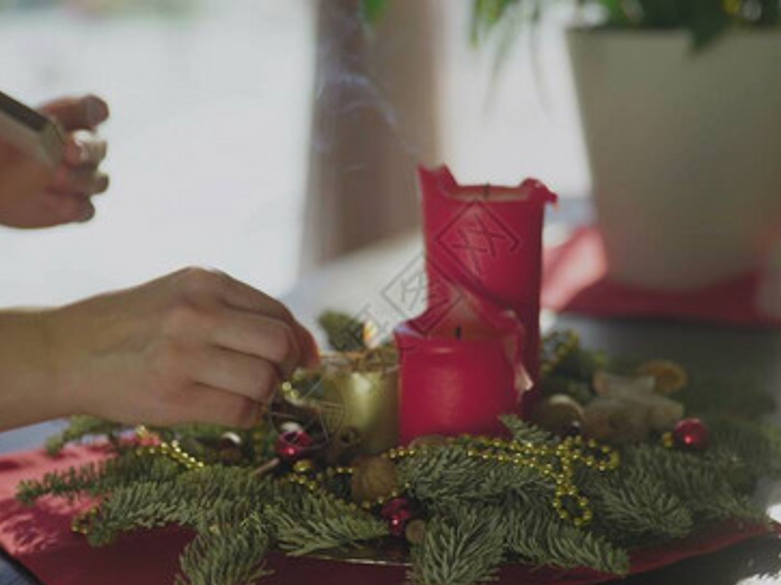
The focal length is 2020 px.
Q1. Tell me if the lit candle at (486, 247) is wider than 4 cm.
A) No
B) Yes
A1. B

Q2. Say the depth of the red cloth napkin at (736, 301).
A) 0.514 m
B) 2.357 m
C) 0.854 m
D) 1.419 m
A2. D

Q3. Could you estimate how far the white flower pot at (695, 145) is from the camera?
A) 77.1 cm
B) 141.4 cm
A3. B

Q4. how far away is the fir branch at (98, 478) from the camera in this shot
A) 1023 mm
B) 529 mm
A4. A

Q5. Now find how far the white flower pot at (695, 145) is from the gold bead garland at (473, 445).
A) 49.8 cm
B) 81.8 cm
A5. A

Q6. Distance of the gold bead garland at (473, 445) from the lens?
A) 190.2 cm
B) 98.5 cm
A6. B

